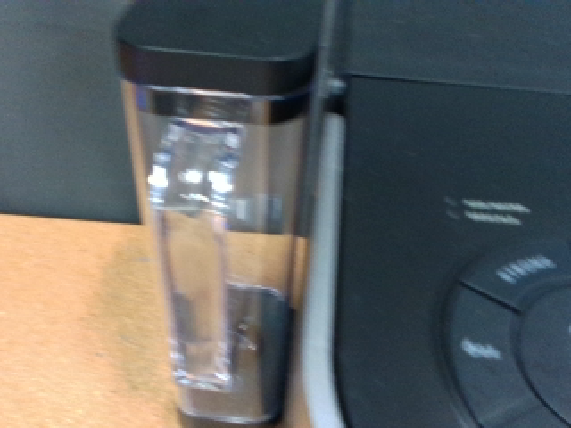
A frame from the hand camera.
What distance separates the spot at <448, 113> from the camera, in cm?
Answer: approximately 17.1 cm
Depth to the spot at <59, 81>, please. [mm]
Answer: approximately 471 mm
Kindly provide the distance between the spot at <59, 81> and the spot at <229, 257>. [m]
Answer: approximately 0.338 m
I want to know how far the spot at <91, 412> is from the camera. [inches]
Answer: approximately 16.0 in
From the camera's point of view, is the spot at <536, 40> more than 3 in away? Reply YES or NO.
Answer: YES
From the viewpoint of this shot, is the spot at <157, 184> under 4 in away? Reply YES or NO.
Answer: NO
